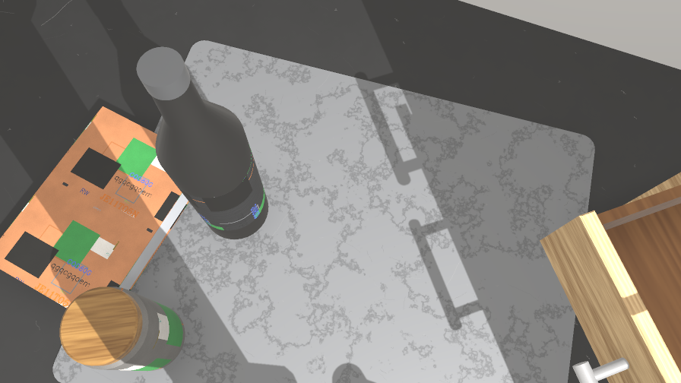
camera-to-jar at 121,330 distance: 43 cm
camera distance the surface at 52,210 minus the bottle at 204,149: 17 cm
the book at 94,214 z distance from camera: 58 cm
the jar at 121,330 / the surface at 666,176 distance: 64 cm
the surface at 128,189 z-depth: 59 cm
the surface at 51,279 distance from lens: 55 cm
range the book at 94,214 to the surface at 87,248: 4 cm
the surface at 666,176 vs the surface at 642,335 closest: the surface at 642,335
